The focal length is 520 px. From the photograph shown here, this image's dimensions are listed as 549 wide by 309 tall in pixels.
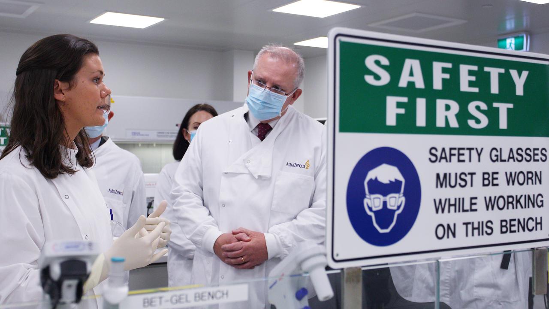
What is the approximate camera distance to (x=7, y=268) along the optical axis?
3.57 ft

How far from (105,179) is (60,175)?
1.20 meters

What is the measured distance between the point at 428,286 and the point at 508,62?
428 mm

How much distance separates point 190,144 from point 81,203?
2.32ft

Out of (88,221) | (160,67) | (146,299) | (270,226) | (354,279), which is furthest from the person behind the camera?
(160,67)

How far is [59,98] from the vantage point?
1.30m

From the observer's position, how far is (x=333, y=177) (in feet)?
2.51

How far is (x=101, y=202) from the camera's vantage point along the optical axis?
1.46 meters

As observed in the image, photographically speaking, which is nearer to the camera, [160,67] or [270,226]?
[270,226]

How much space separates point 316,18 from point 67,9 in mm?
2178

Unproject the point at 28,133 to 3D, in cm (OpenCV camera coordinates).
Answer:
(-60, -5, 125)

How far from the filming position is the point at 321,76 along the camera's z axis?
22.9 feet

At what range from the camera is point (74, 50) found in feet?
4.31

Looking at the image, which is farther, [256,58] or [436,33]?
[436,33]

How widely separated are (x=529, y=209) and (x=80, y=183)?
1.08m

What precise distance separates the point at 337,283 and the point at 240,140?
1110 millimetres

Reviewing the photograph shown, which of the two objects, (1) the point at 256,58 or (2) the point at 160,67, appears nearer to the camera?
(1) the point at 256,58

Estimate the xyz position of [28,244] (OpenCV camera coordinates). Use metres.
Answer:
(-0.54, 0.20, 1.13)

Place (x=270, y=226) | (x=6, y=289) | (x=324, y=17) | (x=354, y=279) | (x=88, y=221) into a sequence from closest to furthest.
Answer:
(x=354, y=279) < (x=6, y=289) < (x=88, y=221) < (x=270, y=226) < (x=324, y=17)

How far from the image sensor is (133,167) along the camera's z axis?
2.57m

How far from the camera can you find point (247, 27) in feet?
16.9

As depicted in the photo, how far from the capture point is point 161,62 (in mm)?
6266

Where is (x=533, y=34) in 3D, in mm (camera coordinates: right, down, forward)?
(2697, -1253, 5367)
